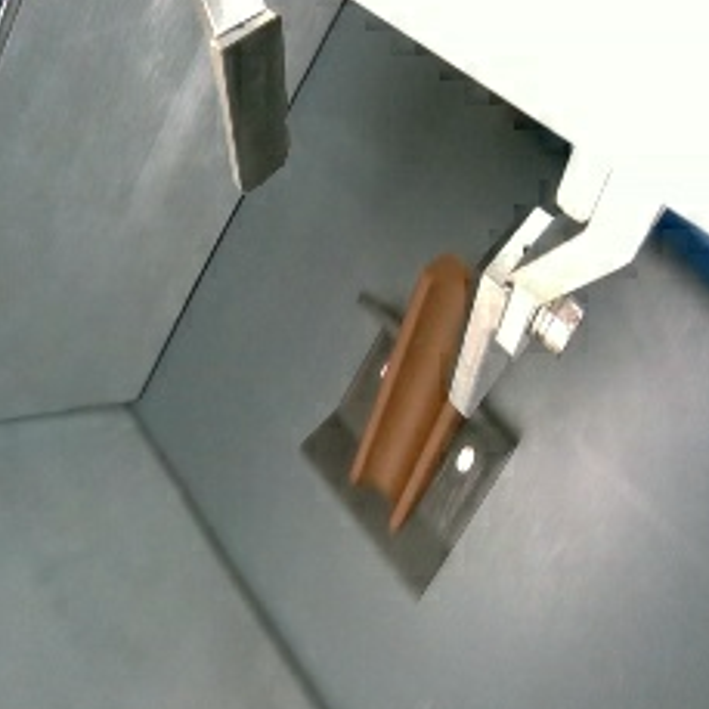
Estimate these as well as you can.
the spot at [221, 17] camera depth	13.0 centimetres
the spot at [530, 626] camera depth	34.0 centimetres
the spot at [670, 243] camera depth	31.6 centimetres
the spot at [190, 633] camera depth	39.5 centimetres
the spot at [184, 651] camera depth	38.7 centimetres
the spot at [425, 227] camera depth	38.1 centimetres
